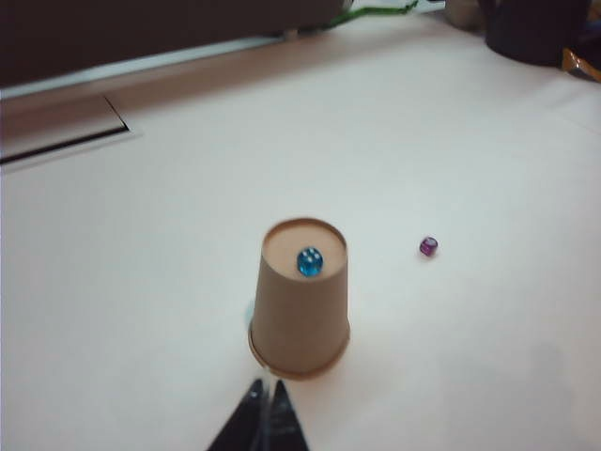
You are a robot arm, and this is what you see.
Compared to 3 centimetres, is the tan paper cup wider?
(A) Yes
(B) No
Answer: (A) Yes
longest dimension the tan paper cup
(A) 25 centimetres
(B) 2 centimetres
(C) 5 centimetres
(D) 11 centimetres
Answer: (D) 11 centimetres
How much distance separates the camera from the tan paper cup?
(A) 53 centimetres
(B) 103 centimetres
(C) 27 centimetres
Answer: (C) 27 centimetres
